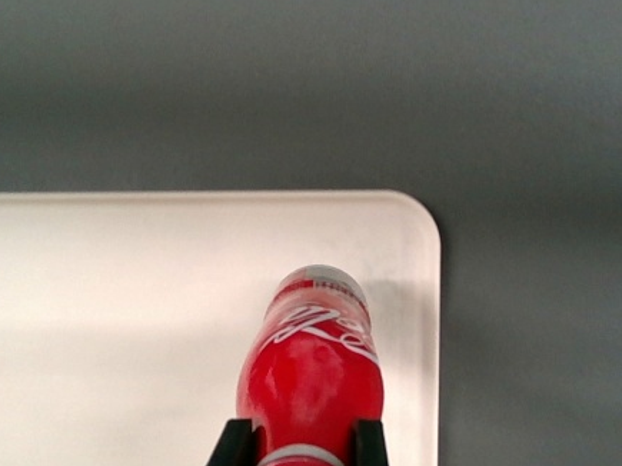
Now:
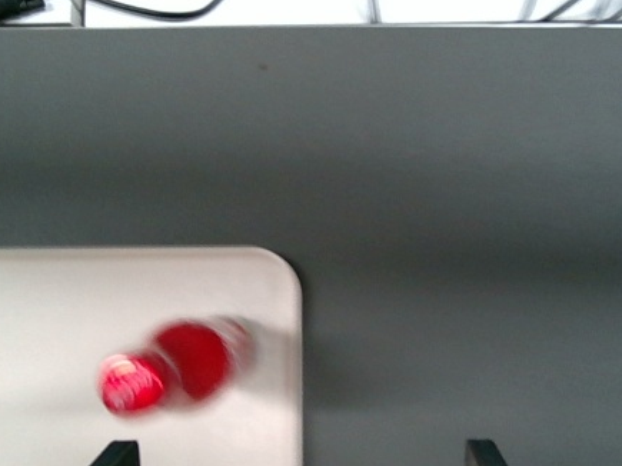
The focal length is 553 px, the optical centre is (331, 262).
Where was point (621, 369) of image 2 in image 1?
out of view
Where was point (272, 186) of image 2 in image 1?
[407, 117]
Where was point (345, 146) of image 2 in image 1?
[496, 68]
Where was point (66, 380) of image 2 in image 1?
[175, 338]
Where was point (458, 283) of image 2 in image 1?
out of view
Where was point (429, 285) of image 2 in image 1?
[597, 237]
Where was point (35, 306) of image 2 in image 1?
[139, 255]
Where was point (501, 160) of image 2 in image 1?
out of view
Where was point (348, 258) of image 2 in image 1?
[498, 203]
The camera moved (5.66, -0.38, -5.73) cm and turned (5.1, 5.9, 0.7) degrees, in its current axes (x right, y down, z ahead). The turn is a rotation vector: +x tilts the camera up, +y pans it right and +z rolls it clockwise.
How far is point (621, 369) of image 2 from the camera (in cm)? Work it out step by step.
Match in image 1: out of view, so can't triangulate
Depth by eye ≈ 41.3 cm
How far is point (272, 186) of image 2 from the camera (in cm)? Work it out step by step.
Match in image 1: (407, 117)
Lens distortion: small
With the camera's turn undone = (407, 117) rotated by (-5.1, -5.9, -0.7) degrees = (347, 169)
Parallax in x = 347 - 272 = 75 px
Pixels from centre = 347 - 331 = 16 px
Depth = (focal length · move right - pixels from centre · move ahead) / parallax = (553 · 5.66 - 16 · (-5.73)) / 75 = (3129.98 - (-91.68)) / 75 = 3221.66 / 75 = 43.0 cm
